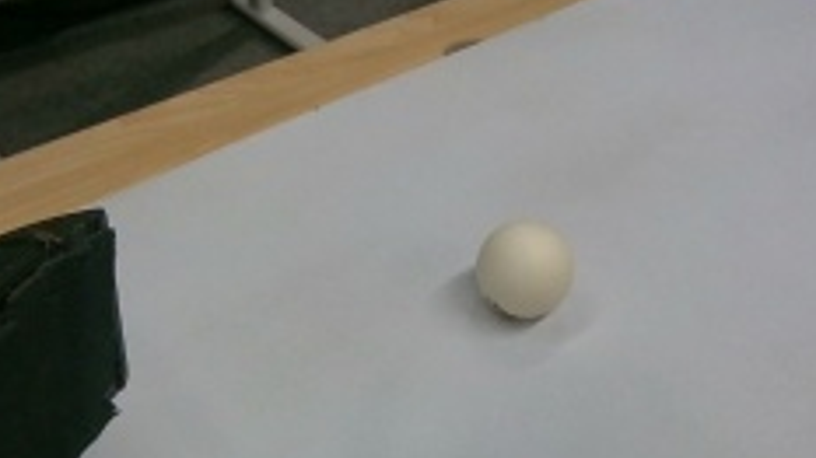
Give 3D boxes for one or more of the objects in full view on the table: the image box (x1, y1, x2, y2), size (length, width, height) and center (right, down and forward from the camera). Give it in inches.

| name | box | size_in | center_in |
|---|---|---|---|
| white ball | [476, 220, 574, 322] | [1.5, 1.1, 1.5] | [1.9, 0.8, 12.3] |

